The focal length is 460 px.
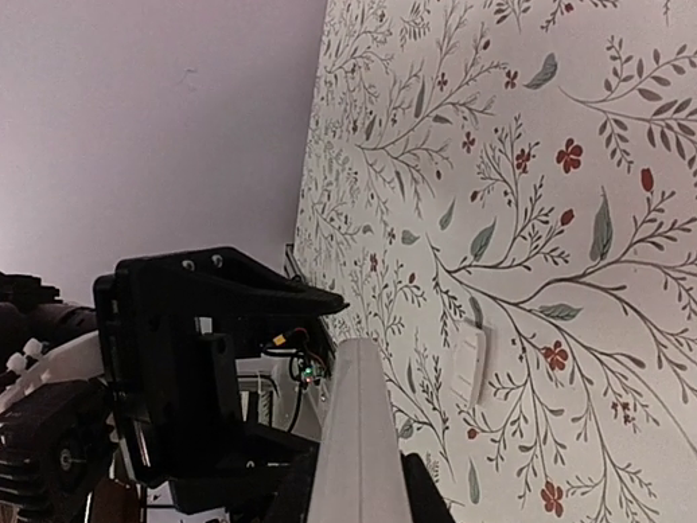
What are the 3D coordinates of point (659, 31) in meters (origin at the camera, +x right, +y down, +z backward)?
(0.126, -0.091, -0.139)

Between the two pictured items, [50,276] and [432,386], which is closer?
[432,386]

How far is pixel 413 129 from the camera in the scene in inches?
14.03

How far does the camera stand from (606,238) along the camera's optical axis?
176mm

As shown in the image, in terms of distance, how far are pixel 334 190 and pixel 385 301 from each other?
0.696ft

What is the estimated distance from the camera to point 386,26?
410 millimetres

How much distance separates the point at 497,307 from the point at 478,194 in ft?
0.230

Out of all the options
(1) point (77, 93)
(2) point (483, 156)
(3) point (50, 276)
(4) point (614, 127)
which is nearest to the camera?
(4) point (614, 127)

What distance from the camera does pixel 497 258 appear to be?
253mm

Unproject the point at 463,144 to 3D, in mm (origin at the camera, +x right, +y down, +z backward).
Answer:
(75, -76, -288)

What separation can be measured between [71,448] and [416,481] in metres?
0.118

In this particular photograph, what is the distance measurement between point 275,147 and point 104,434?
65.0 centimetres

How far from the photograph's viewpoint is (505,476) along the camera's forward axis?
0.233 m

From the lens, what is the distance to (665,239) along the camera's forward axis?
0.146 m

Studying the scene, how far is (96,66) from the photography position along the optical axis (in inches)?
24.35

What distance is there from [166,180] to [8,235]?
12.71 inches

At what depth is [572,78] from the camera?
0.191 metres

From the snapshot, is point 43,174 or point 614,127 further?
point 43,174

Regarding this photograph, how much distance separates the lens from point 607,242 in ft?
0.576

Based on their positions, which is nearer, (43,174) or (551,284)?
(551,284)

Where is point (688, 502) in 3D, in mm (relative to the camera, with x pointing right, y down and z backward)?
(126, 92, -123)

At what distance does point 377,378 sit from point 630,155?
0.451 feet

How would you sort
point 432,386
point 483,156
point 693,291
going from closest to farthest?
point 693,291 < point 483,156 < point 432,386
